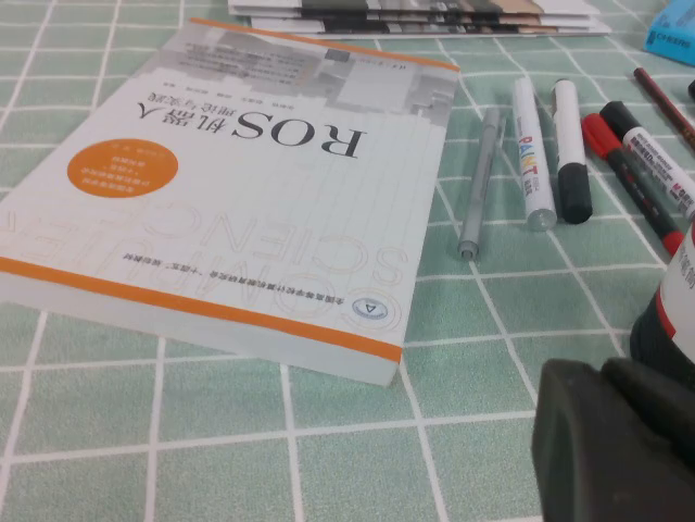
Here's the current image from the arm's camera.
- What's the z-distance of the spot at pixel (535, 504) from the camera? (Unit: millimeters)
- The distance between the lens and the spot at pixel (535, 504) is 230 millimetres.
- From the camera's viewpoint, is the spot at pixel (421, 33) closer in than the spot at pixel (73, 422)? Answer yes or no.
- No
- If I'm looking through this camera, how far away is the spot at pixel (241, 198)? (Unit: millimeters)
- Relative to the camera, the spot at pixel (241, 198) sits at a depth of 315 millimetres.
